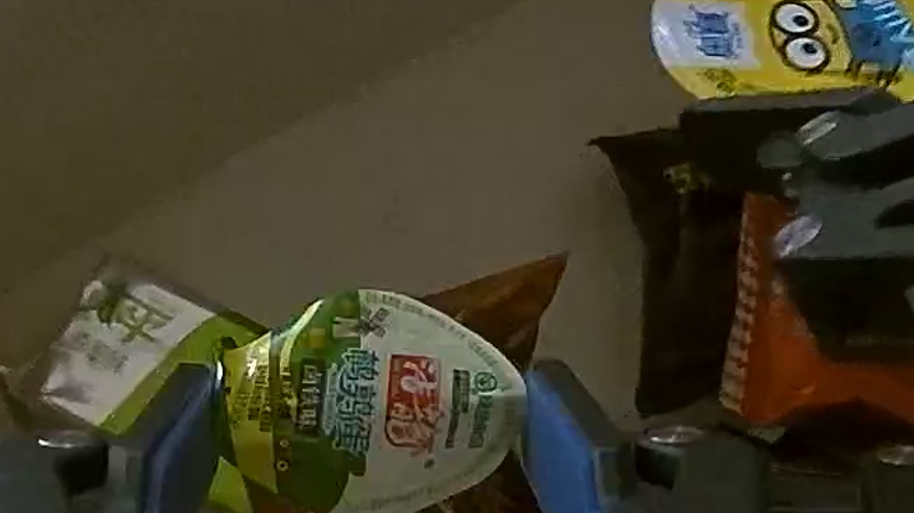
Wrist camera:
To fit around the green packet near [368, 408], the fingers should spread 4.1 cm.
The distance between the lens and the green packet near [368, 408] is 14.7 cm.
